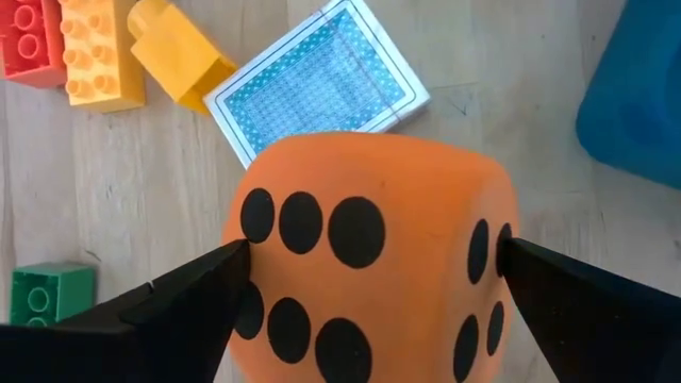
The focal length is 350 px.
please estimate depth for the blue-backed playing card at (x=317, y=84)
Answer:
0.145 m
So how far away from us is the spot at (x=625, y=216) in this picture?
Answer:
0.149 m
Which sits closer to the camera, the spot at (x=446, y=72) or the spot at (x=366, y=305), in this frame?
Answer:
The spot at (x=366, y=305)
Give me the depth of the spot at (x=583, y=166).
Answer:
0.150 m
